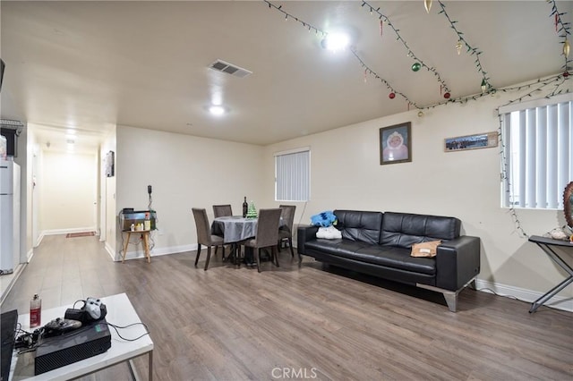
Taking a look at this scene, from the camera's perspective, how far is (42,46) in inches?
84.4

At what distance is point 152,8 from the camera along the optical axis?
1722 mm

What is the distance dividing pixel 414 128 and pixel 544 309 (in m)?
2.54

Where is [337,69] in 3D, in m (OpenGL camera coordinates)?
(0.51, 1.20, -2.56)

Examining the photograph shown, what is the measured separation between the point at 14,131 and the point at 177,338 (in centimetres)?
448

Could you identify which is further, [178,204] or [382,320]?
[178,204]

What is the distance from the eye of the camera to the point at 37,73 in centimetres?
261

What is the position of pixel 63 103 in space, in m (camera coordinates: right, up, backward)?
(-2.96, 1.16, -3.45)

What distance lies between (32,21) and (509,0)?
3254mm

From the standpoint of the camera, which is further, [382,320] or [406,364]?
[382,320]

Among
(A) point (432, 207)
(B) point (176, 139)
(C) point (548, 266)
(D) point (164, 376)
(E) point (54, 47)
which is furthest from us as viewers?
(B) point (176, 139)

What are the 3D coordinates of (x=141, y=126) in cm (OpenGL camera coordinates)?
(-263, 117, -473)

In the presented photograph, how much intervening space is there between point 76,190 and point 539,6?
10.1m

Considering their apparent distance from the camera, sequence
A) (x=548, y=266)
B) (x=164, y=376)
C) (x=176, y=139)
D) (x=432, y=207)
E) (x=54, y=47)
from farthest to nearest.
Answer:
(x=176, y=139) → (x=432, y=207) → (x=548, y=266) → (x=54, y=47) → (x=164, y=376)

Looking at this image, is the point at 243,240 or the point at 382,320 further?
the point at 243,240

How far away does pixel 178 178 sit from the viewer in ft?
17.4

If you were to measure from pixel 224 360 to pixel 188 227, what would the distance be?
3.91 meters

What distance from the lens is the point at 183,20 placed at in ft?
6.06

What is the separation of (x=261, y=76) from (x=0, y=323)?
261cm

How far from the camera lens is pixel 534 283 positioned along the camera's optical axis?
2809mm

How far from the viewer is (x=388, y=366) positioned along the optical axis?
5.89ft

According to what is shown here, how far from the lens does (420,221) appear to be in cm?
353

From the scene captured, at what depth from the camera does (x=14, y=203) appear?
12.3 ft
